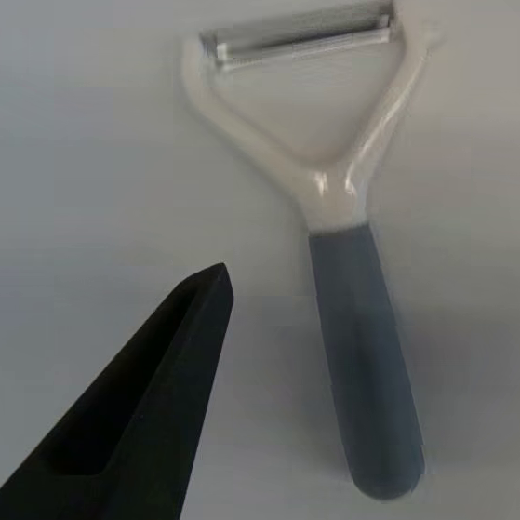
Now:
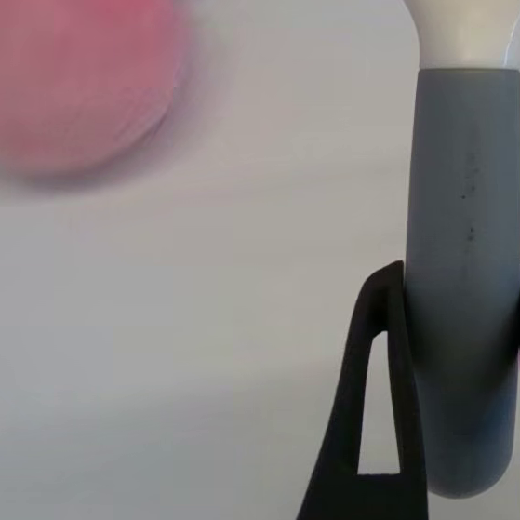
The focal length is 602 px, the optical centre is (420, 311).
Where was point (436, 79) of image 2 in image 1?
moved
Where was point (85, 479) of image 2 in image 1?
[138, 212]
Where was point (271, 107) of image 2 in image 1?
out of view
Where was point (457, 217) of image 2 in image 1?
moved
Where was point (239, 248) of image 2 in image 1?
out of view
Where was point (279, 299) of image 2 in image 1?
[487, 12]
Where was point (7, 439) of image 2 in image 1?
[22, 121]
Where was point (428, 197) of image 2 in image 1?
moved
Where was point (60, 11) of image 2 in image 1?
out of view
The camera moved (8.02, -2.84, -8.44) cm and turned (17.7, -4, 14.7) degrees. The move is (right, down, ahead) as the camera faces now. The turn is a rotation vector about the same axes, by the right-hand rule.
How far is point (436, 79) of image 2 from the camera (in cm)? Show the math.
Match in image 1: it moved, so can't triangulate
Depth ≈ 10.7 cm
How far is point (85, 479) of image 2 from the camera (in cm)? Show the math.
Match in image 1: (138, 212)
Lens distortion: small
Without the rotation = (138, 212) rotated by (-17.7, 4, -14.7) degrees = (192, 466)
Shift in x = 192 - 85 = 107 px
Pixels from centre = 192 - 420 = -228 px
Depth = (focal length * move right - pixels from centre * move ahead) / shift = (602 * 8.02 - (-228) * (-8.44)) / 107 = (4828.04 - 1924.32) / 107 = 2903.72 / 107 = 27.1 cm
